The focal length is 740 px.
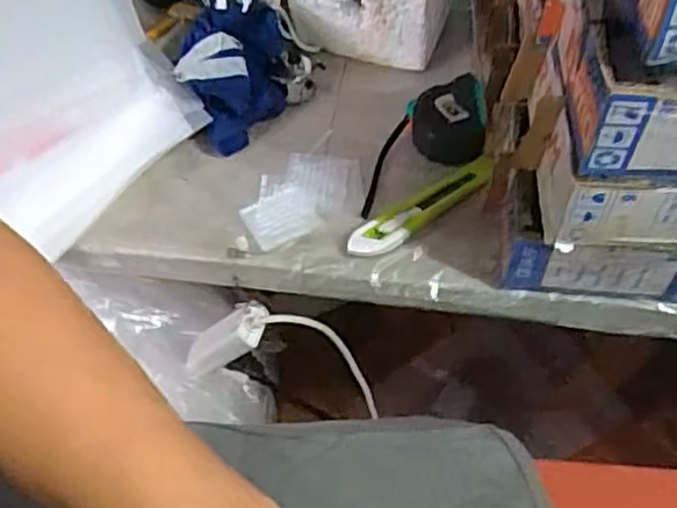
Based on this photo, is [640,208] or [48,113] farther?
[48,113]

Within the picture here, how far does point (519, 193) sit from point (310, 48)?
11.71 inches

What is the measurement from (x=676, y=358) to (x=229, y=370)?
928mm

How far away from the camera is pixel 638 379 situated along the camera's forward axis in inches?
54.44

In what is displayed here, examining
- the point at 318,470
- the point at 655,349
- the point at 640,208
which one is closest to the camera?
the point at 318,470

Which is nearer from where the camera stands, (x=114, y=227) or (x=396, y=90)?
(x=114, y=227)

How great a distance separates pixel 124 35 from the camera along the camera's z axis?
680 millimetres

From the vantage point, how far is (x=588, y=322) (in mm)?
625

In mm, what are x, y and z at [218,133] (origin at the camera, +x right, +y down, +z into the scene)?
(-114, -116, 708)

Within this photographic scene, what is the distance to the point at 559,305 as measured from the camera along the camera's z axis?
0.615 metres

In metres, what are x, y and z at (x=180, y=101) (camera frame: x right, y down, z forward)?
(-0.148, -0.143, 0.697)

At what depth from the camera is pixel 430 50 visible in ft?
2.465

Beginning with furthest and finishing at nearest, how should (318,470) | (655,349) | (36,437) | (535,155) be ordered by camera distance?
(655,349) → (535,155) → (318,470) → (36,437)

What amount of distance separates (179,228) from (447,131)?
0.258 metres

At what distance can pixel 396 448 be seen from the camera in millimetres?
402

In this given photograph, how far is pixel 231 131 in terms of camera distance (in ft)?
2.332

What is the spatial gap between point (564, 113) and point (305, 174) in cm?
26.6

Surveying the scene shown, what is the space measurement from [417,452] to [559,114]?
0.849 feet

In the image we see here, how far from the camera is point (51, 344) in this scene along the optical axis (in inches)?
13.14

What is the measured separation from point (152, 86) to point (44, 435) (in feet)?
1.462

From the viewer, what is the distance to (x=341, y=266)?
2.093 ft

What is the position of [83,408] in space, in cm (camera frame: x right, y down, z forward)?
(-11.0, 6.6, 32.7)

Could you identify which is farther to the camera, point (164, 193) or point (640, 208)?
point (164, 193)
